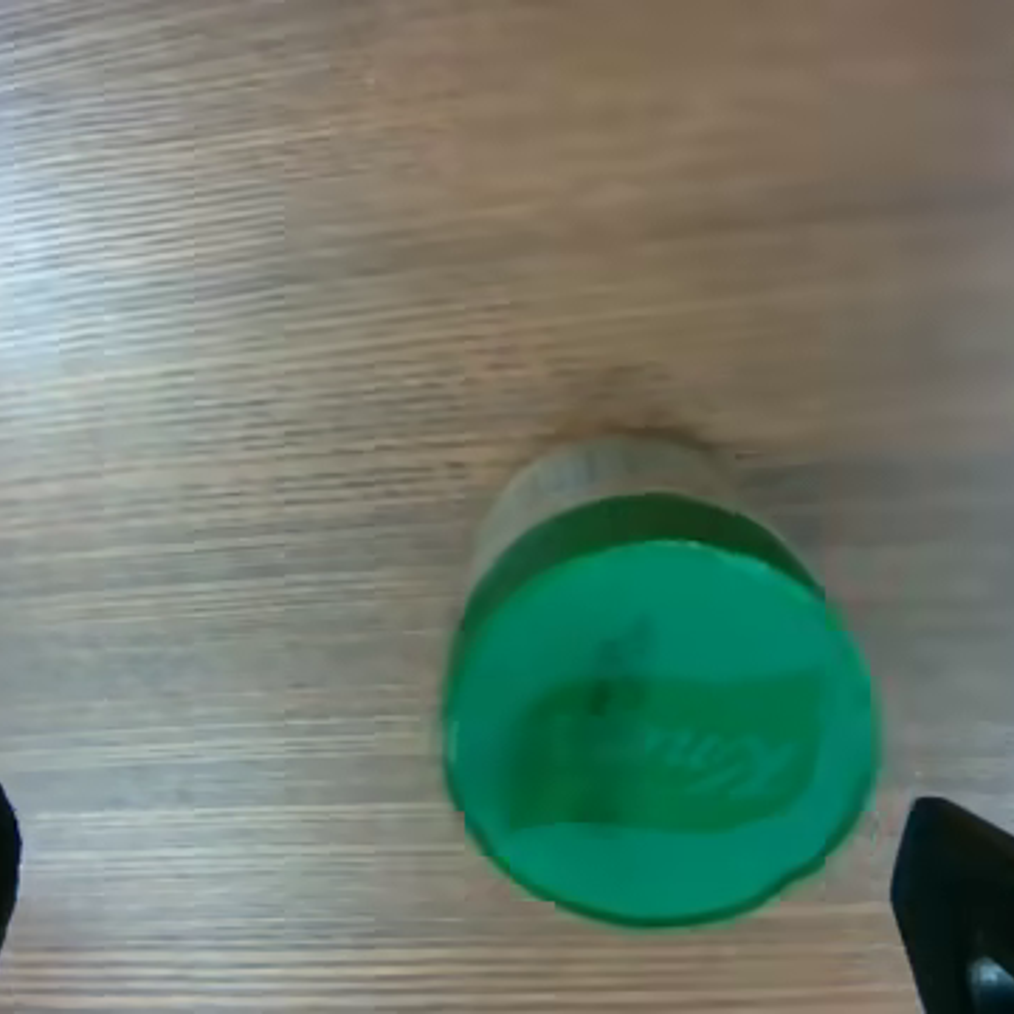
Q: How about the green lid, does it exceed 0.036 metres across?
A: yes
